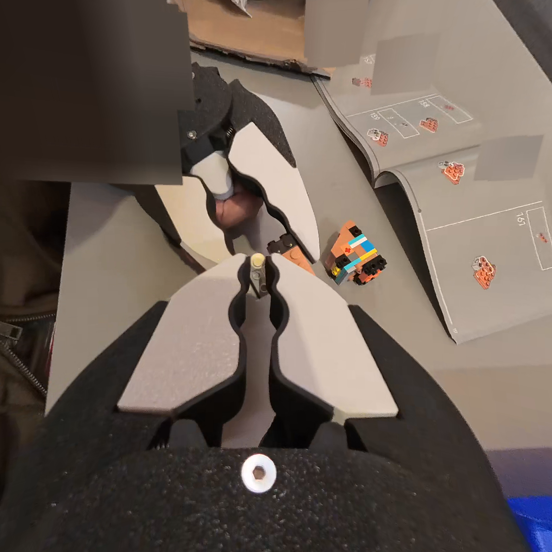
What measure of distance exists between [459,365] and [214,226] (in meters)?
0.227

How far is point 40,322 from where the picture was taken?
23.3cm

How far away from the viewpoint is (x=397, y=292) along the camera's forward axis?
264 mm

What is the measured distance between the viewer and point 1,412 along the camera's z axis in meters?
0.206

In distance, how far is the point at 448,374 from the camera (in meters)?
0.241

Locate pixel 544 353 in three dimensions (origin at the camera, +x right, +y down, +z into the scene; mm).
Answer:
(221, 64, 250)

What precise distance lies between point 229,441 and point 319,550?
199mm

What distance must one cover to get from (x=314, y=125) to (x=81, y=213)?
272 millimetres

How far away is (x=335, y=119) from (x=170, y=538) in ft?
1.215

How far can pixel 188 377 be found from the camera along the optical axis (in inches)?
2.74

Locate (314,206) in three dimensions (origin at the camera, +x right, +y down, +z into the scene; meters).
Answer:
(0.038, -0.072, 0.292)

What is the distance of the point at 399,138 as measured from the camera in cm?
30.0

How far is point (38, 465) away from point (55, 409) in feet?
0.039

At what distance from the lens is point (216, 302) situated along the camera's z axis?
3.70 inches

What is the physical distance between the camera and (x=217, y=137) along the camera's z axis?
0.569 ft

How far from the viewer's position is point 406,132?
30.4 centimetres

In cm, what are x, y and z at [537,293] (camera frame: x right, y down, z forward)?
(22.7, 1.4, 26.3)

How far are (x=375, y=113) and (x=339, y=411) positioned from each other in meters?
0.349
